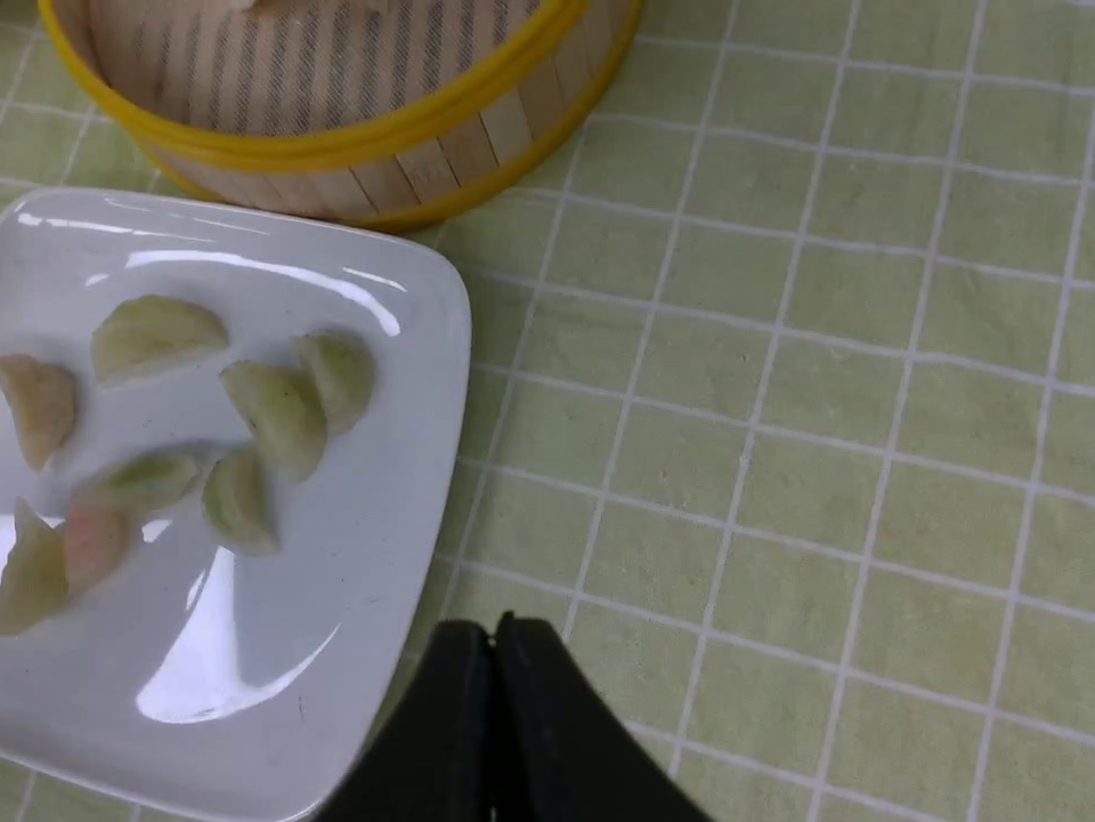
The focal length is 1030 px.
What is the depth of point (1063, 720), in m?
0.344
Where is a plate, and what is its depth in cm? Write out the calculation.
Location: (188, 694)
Edges: (74, 780), (262, 214)
Apparent size = sqrt((262 - 74)^2 + (780 - 214)^2) = 596 px
Actual size: about 23.9 cm
Depth = focal length * actual size / apparent size = 1030 * 23.9 / 596 = 41.3 cm
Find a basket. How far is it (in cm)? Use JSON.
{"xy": [290, 75], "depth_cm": 45.2}
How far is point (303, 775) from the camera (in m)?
0.379
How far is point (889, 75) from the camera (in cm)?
41.9
